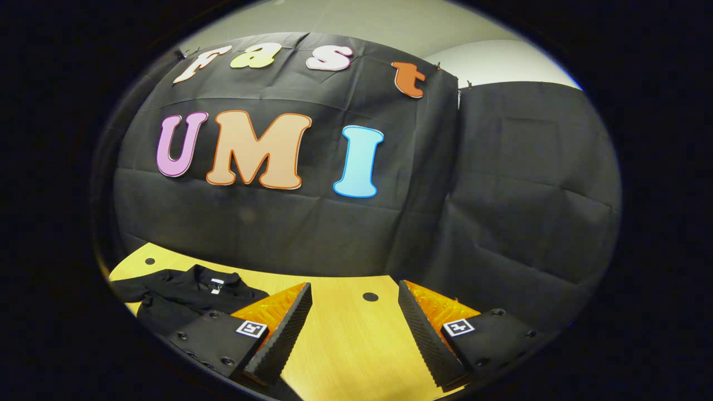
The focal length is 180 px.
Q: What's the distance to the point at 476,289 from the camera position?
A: around 61.3 cm
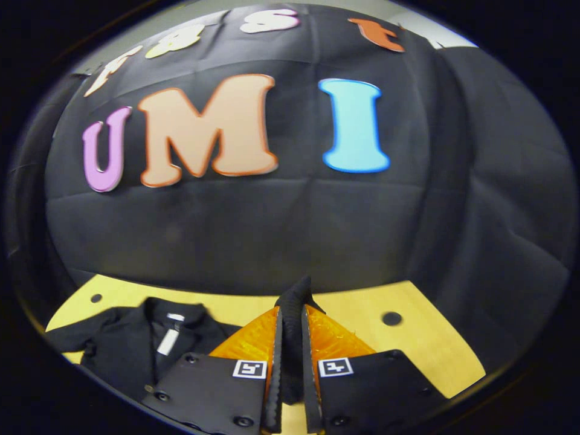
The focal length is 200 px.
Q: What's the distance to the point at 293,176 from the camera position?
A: around 43.9 cm
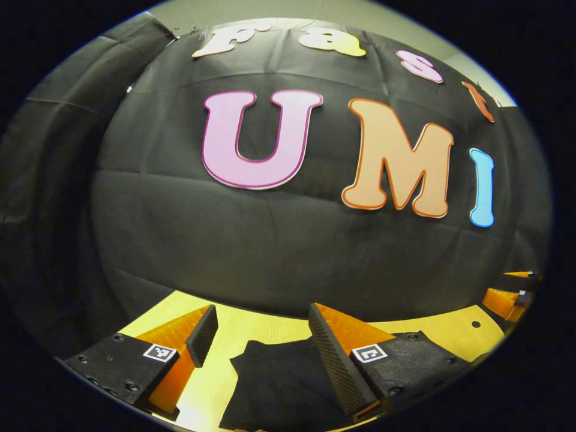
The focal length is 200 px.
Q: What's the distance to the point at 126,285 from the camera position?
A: around 40.7 cm
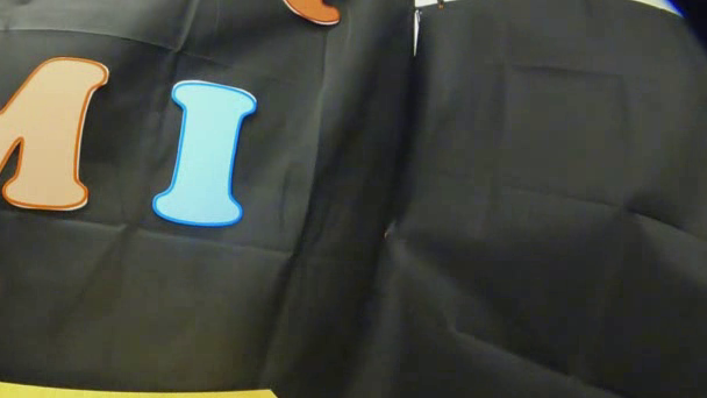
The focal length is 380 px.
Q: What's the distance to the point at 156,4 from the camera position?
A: around 59.1 cm
